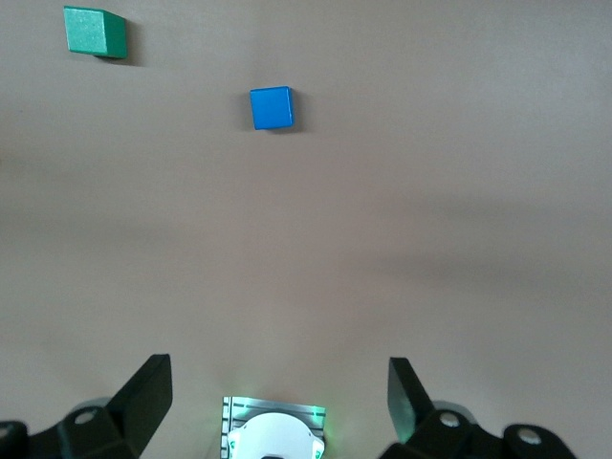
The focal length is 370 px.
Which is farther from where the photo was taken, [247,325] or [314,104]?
[247,325]

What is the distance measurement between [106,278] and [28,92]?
0.976ft

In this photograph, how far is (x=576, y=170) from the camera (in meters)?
0.53

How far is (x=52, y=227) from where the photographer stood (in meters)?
0.58

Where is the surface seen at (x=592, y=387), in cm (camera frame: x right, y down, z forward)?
(51.2, 28.2, 66.1)

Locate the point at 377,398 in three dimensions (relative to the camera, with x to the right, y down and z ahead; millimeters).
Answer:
(128, 310, 683)

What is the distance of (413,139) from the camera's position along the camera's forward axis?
52.3cm

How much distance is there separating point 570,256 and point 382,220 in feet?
1.00

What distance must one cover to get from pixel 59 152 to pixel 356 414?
671 mm

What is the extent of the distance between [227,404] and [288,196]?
42.4 cm

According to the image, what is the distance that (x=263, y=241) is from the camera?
0.58 meters

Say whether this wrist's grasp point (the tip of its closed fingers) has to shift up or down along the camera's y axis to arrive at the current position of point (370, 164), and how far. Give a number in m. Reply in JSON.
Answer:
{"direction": "up", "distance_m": 0.156}

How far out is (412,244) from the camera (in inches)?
22.70

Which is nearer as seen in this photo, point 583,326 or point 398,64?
point 398,64

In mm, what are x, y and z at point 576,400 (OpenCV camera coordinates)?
(490, 310, 671)

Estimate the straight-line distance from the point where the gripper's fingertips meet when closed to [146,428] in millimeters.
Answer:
59

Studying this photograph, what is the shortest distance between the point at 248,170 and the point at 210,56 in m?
0.16

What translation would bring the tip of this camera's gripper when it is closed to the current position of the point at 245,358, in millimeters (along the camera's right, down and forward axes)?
(-102, 167, 496)

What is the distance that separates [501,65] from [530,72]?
4.0 centimetres

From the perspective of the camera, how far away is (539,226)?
1.839 feet

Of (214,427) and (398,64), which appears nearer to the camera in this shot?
(398,64)

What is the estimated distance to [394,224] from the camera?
1.858 ft

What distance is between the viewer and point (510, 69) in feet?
1.60

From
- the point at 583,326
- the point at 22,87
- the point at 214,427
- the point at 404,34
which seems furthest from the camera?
the point at 214,427

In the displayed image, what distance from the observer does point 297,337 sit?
2.105 ft

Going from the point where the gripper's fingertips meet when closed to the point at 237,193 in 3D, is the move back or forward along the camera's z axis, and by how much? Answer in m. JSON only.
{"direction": "forward", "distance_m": 0.393}

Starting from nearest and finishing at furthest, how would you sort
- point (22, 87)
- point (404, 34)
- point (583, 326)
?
point (404, 34), point (22, 87), point (583, 326)
